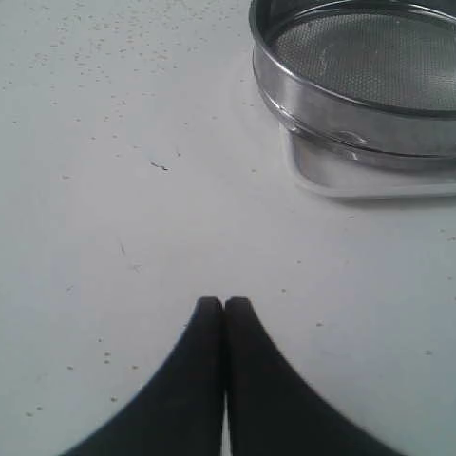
Please estimate how far the sieve at x=389, y=67 lies ahead of the gripper tips along its pointing axis. (Unit: inches) 10.5
Can you see if the sieve at x=389, y=67 is left of the fingertips? no
